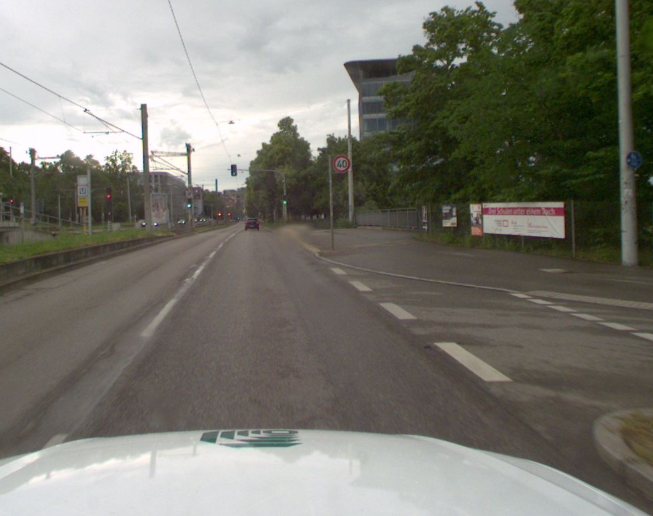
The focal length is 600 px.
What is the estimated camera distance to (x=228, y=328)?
25.3 feet

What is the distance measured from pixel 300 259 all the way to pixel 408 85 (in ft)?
42.1

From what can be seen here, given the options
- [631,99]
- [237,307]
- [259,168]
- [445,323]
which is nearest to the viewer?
[445,323]

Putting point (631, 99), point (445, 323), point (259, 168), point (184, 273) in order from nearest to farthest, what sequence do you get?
point (445, 323) → point (184, 273) → point (631, 99) → point (259, 168)

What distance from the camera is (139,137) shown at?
31.4m

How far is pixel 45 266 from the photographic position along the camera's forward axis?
13664 millimetres

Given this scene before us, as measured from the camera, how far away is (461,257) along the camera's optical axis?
17.7 m

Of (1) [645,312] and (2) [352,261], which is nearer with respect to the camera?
(1) [645,312]

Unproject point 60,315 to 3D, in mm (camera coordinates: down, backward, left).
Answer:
(836, -8416, 3948)

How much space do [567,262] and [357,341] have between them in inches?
428

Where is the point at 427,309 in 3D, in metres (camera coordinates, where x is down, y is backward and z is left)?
(0.73, -9.34, -1.41)

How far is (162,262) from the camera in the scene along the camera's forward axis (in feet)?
56.8

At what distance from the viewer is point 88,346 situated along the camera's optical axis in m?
6.58

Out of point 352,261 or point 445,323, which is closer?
point 445,323

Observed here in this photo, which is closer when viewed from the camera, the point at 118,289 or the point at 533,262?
the point at 118,289

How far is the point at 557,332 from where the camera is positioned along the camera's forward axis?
313 inches

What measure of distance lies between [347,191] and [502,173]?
32038 mm

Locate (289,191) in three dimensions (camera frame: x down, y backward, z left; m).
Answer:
(-6.79, -61.03, 4.19)

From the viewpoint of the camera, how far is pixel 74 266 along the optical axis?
14.9 meters

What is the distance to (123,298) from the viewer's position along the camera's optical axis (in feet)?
33.1

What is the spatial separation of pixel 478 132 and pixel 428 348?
498 inches

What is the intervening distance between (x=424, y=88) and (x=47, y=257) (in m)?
16.5

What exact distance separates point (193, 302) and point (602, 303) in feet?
21.9
